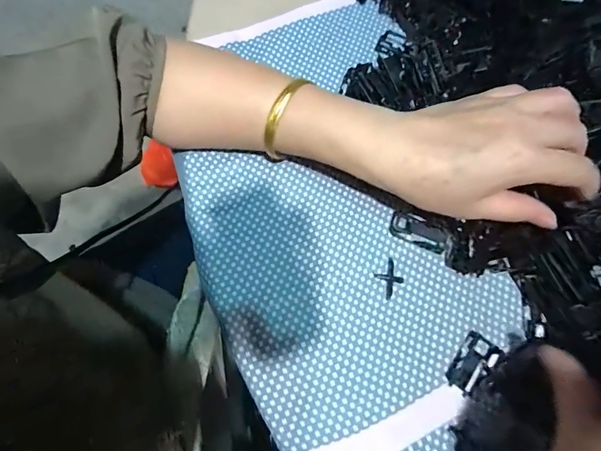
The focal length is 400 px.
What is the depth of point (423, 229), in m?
0.29
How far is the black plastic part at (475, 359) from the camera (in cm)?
26.5
